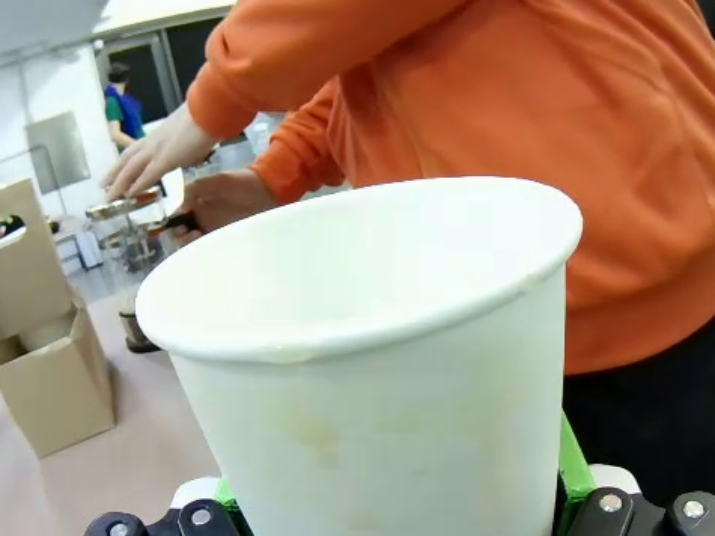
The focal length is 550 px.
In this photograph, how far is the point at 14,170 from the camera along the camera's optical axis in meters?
5.21

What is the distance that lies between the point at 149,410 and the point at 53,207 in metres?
6.08

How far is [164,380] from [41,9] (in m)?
5.07

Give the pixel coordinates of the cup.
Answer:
(374, 395)

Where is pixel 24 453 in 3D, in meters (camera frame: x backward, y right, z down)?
(-0.414, -0.304, 0.166)

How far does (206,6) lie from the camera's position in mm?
5931

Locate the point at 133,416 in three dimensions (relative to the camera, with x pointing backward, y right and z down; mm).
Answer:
(-443, -198, 129)

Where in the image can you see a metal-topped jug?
(122, 210)

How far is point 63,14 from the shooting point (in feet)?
14.41

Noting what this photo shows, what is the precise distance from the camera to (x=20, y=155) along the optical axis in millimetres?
5218

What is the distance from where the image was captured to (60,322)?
0.49m

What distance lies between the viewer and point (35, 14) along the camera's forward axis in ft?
13.30

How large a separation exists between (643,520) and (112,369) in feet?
1.87

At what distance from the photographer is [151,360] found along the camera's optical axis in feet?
1.81

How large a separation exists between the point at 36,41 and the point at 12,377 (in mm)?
6099

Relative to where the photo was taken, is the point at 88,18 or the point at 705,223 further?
the point at 88,18

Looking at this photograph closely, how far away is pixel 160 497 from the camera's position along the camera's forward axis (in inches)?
12.85
